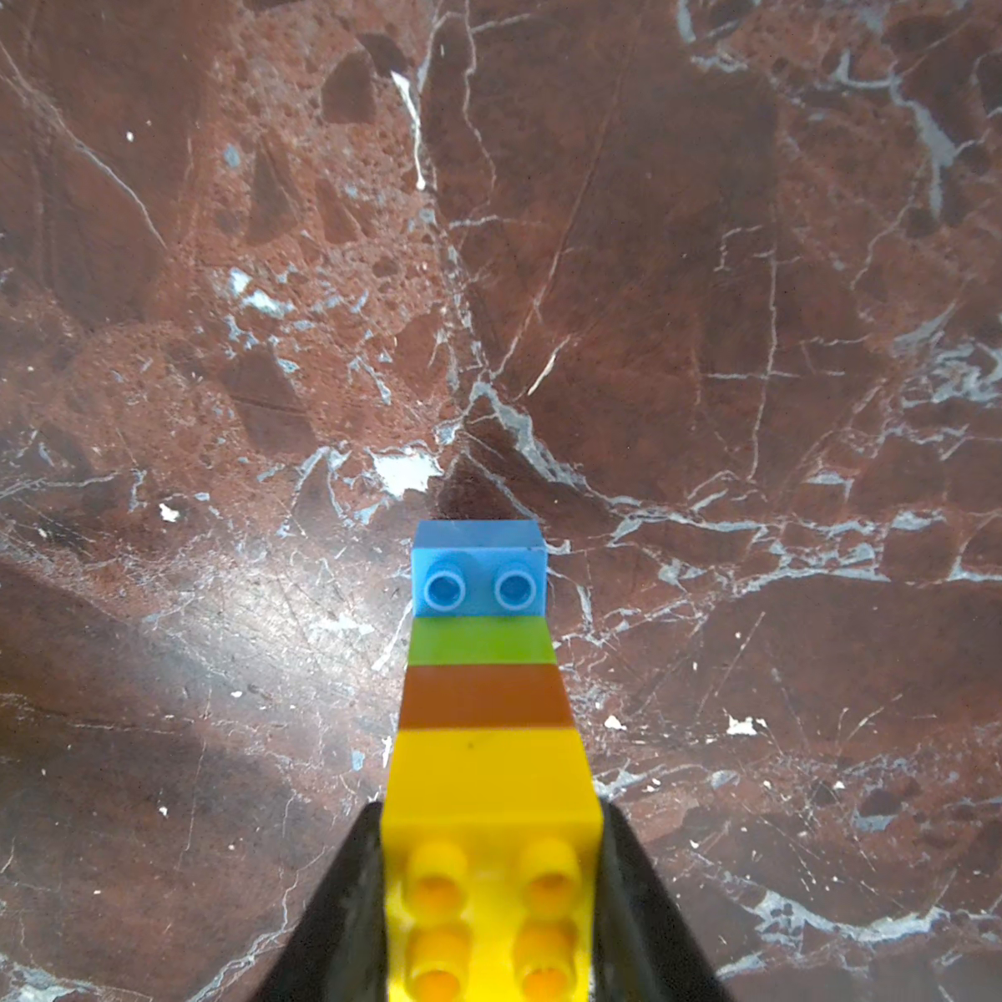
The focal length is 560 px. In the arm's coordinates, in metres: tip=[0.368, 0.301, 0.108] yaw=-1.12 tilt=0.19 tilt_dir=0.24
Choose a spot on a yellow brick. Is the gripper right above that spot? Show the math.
Yellow brick: at (490, 812)
Spot straight below the gripper: (490, 826)
Offset right in the picture ≈ -0.001 m
Offset up in the picture ≈ 0.014 m
Picture right, in the arm's axes = (cos(yaw), sin(yaw)) = (cos(-1.12), sin(-1.12)) = (0.436, -0.900)
Picture up, in the arm's axes = (-sin(yaw), cos(yaw)) = (0.900, 0.436)
Move = offset right · picture right + offset up · picture up = -0.001 · (0.436, -0.900) + 0.014 · (0.900, 0.436) = (0.012, 0.007) m
New position = tip + move = (0.368, 0.301) + (0.012, 0.007) = (0.380, 0.308) m
Distance to move = √(0.012² + 0.007²) = 0.014 m
Lined up (within 0.02 m)? 0.014 < 0.02, so yes
